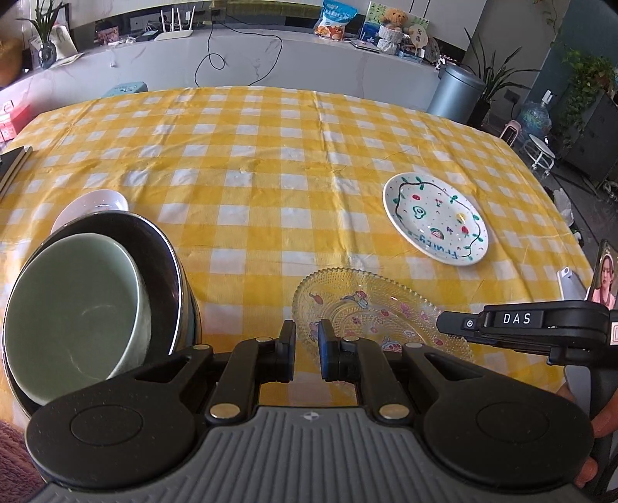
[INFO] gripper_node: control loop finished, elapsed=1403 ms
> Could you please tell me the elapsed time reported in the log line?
The elapsed time reported is 1403 ms.
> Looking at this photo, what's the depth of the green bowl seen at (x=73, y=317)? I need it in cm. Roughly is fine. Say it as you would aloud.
thirteen centimetres
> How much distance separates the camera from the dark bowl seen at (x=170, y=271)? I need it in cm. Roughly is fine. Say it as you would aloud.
thirteen centimetres
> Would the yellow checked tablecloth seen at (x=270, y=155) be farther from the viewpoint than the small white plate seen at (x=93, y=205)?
yes
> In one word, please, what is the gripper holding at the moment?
Nothing
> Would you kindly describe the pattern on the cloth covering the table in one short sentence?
The cloth has a yellow and white checked pattern.
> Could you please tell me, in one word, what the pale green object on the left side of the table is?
Bowl
